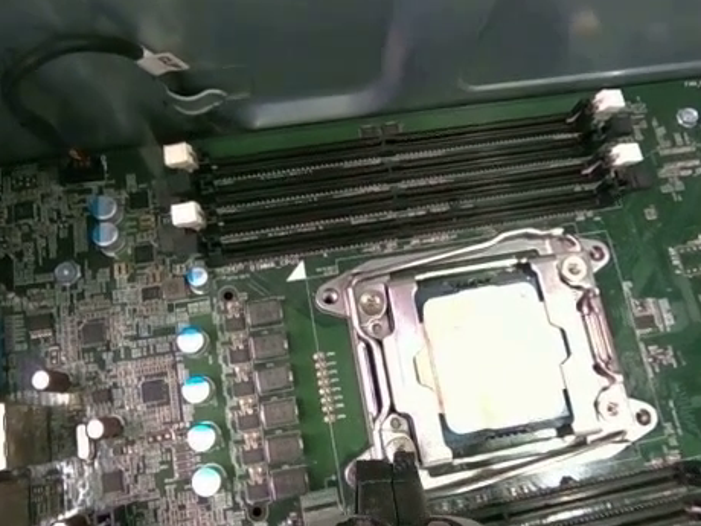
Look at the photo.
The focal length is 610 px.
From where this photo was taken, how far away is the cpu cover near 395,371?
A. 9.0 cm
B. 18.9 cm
B. 18.9 cm
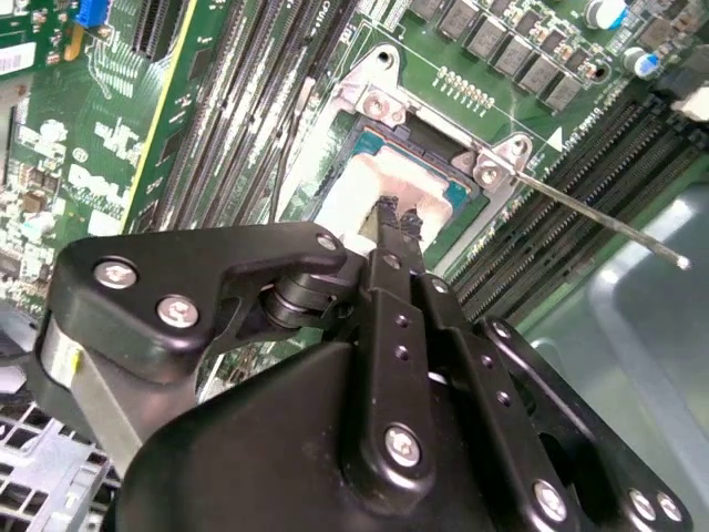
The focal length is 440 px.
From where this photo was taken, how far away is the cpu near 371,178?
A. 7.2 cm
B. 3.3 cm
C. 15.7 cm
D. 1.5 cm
C. 15.7 cm
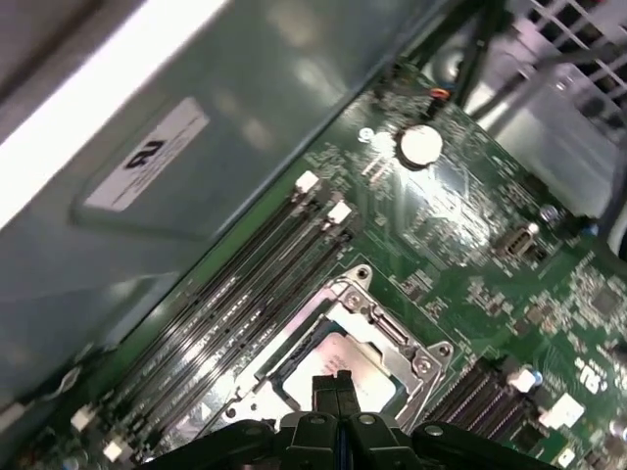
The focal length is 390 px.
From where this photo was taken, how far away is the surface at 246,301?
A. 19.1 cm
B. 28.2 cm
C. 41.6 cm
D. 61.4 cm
A. 19.1 cm
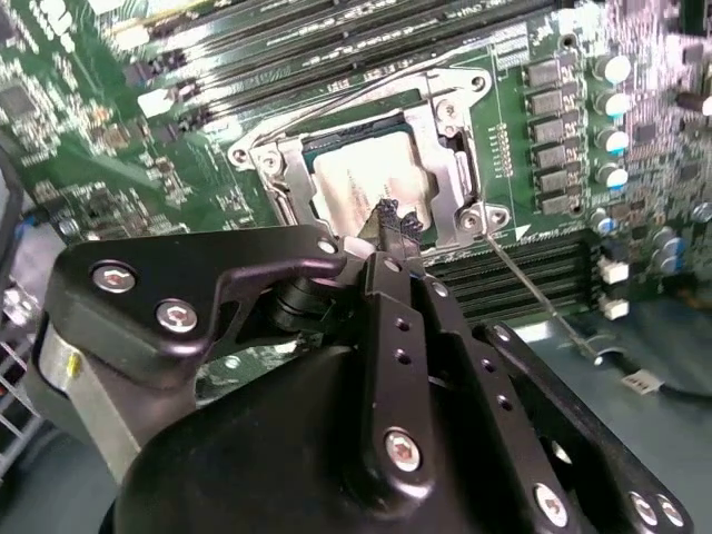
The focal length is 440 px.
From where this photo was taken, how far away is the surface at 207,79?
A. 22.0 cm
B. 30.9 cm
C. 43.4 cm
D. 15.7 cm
D. 15.7 cm
